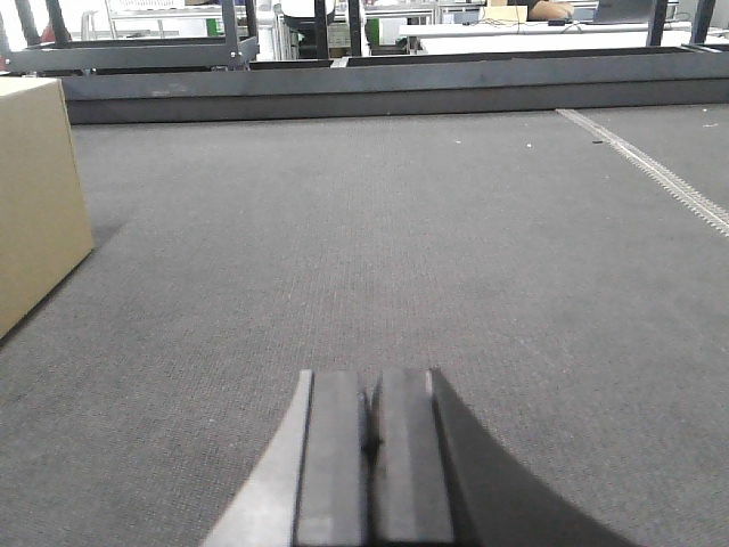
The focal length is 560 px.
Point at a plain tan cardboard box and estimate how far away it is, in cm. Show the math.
Pixel: (47, 239)
Edges: (46, 79), (46, 294)
Size in pixels = 294 - 79 = 215 px
Real size: about 16.8 cm
Depth = focal length * real size / size in pixels = 560 * 16.8 / 215 = 43.8 cm
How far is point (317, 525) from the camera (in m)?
0.073
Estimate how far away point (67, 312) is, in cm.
42.4
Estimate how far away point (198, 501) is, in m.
0.264
